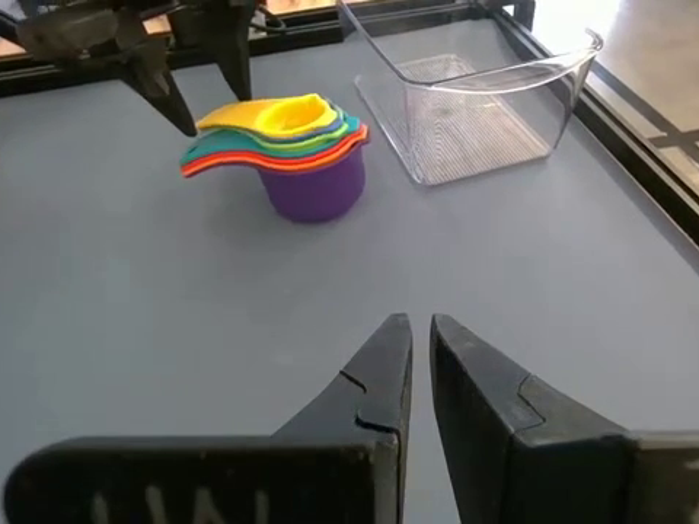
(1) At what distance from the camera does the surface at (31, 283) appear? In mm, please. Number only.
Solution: 388
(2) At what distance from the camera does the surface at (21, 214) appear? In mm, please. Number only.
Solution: 449
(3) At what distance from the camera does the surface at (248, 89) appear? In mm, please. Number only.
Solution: 393
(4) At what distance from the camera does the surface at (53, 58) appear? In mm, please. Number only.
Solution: 289
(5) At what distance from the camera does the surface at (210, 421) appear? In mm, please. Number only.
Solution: 293
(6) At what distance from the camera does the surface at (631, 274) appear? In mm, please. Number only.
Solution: 341
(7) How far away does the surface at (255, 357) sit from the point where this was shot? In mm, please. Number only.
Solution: 321
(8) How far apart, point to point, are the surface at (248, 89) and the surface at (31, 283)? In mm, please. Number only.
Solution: 228
